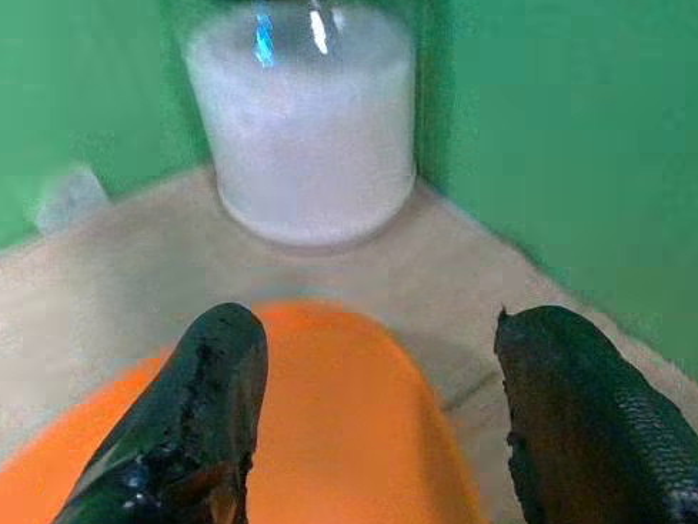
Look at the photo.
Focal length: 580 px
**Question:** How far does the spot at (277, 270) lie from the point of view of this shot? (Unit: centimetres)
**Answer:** 30.7 cm

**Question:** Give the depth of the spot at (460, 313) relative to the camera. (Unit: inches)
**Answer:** 11.0 in

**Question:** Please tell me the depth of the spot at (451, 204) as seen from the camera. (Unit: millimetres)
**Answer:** 318 mm

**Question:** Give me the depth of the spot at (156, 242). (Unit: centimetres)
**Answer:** 32.7 cm

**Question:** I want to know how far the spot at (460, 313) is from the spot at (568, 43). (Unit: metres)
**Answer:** 0.127 m

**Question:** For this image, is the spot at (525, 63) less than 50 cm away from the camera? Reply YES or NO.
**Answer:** YES

